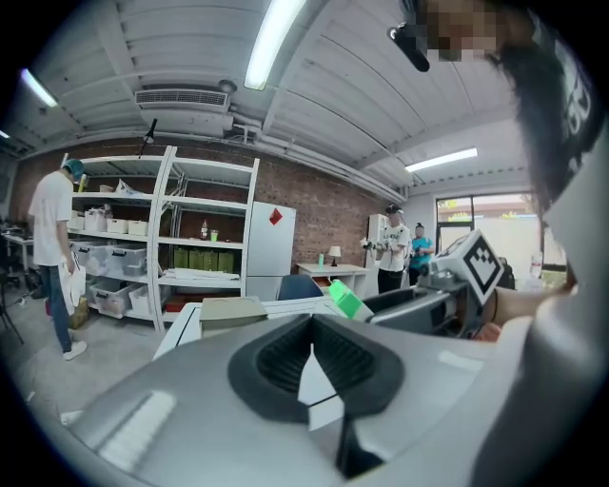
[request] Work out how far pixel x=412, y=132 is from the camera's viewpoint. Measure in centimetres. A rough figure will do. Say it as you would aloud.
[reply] one hundred fifty-two centimetres
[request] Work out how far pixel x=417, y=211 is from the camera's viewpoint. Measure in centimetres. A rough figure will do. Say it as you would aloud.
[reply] three hundred twenty-two centimetres
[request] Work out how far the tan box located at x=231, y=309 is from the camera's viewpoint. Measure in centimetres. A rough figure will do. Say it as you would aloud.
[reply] forty-seven centimetres
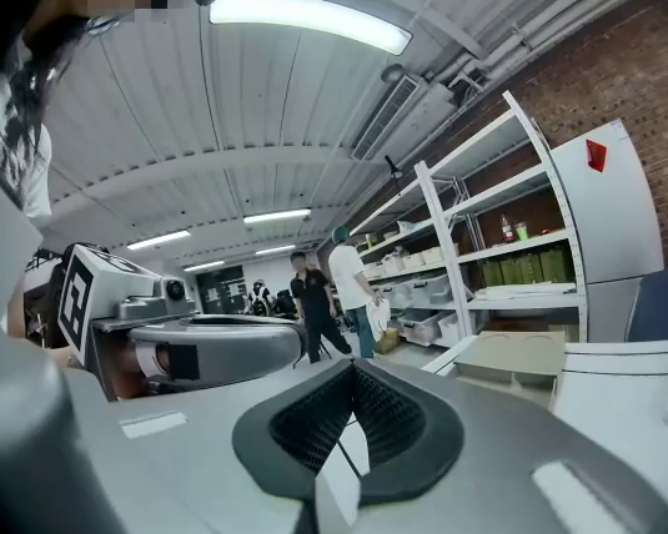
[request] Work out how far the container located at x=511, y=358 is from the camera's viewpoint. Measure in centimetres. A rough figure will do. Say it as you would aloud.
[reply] twenty-nine centimetres
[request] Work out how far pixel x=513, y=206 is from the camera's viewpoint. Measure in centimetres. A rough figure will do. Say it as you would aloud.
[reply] one hundred twenty-eight centimetres
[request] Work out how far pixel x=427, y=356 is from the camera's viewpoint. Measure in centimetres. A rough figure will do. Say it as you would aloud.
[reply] one hundred eighty-nine centimetres
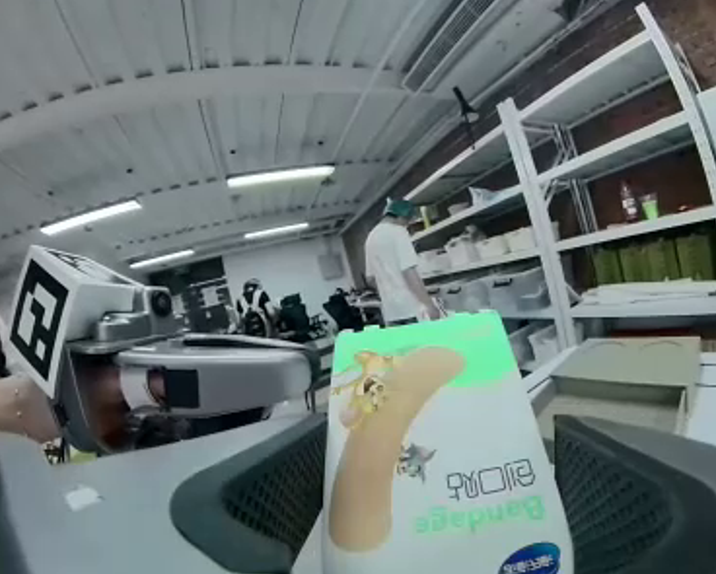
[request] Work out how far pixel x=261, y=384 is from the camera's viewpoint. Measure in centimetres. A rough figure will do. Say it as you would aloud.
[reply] sixteen centimetres
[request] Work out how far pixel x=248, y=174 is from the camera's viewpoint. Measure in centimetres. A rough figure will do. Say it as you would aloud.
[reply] three hundred seven centimetres
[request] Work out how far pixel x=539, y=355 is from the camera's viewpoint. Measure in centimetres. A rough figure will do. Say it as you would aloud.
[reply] one hundred seventy-three centimetres
